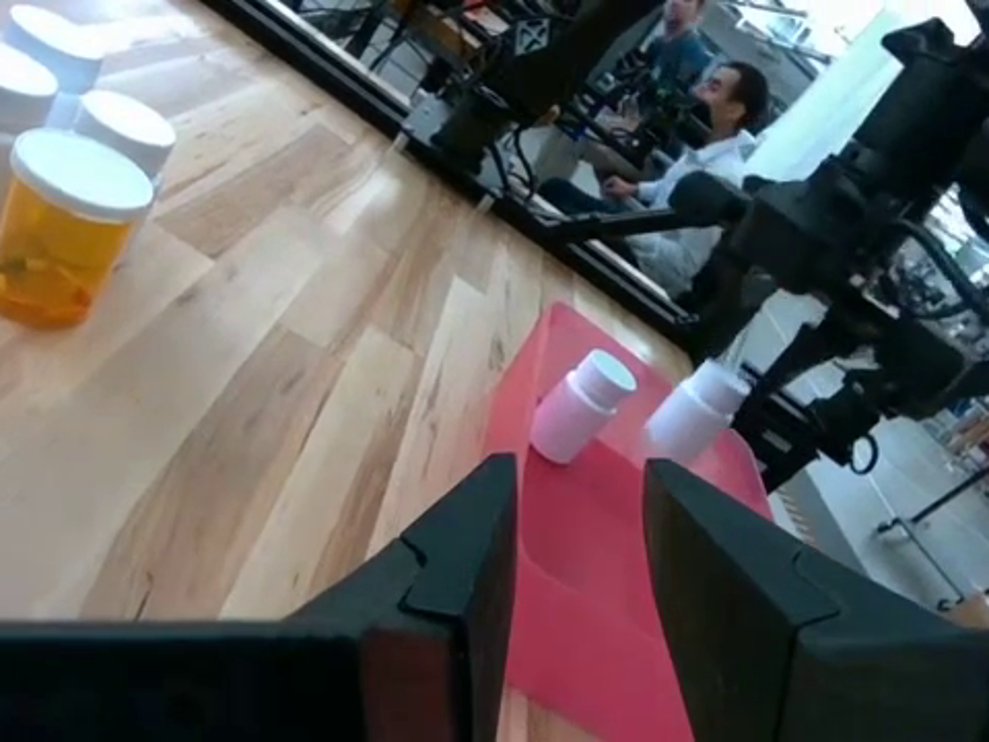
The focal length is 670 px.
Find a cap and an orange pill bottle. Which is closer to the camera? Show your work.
Cap: at (118, 122), depth ≈ 27.9 cm
Orange pill bottle: at (81, 192), depth ≈ 23.9 cm
Compare the depths: 23.9 < 27.9
Closer: orange pill bottle
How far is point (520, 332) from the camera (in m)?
0.562
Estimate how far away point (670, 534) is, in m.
0.093
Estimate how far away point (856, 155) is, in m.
0.350
